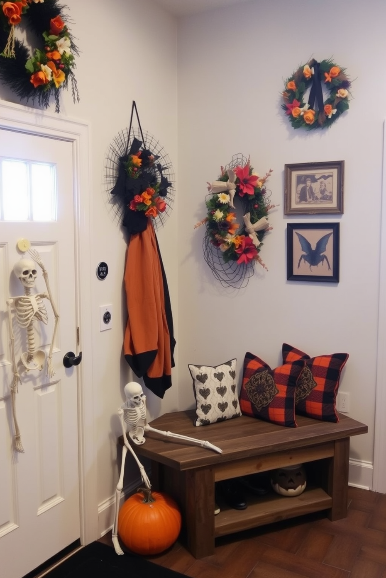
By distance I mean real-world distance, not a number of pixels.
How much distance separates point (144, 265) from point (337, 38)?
1.59m

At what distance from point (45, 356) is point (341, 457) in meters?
1.58

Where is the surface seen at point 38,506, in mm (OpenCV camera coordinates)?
(-677, 956, 2264)

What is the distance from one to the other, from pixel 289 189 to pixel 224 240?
469 mm

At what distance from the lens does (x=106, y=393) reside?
8.62 ft

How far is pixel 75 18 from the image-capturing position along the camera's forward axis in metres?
2.31

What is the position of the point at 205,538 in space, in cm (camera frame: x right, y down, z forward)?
(6, 116, 239)

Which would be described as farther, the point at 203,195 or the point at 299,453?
the point at 203,195

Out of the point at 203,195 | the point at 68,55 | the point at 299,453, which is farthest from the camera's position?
the point at 203,195

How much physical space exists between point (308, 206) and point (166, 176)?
86 centimetres

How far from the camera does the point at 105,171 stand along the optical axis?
2.54 metres

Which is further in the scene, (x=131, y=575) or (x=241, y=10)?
(x=241, y=10)

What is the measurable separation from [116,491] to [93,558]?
316 millimetres

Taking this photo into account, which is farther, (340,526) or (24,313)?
(340,526)

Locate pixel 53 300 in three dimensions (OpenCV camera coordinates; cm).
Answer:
(-61, 5, 227)

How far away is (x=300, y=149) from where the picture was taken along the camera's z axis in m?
2.91

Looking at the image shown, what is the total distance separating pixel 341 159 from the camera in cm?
282

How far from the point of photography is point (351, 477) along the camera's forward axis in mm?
2993

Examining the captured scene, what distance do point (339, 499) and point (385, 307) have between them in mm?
1039

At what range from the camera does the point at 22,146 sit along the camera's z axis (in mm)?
2080

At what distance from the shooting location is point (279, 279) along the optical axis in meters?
3.04

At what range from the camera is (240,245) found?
2.95m

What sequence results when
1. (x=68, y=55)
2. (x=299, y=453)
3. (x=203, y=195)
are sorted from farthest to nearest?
(x=203, y=195), (x=299, y=453), (x=68, y=55)
